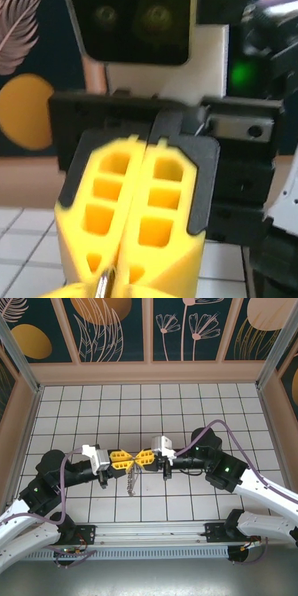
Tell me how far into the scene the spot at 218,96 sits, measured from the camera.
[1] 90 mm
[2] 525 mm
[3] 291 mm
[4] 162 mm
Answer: [4]
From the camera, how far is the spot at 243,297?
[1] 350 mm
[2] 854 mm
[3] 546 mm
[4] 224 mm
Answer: [3]
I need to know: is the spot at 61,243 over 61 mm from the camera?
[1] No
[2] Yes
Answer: [2]
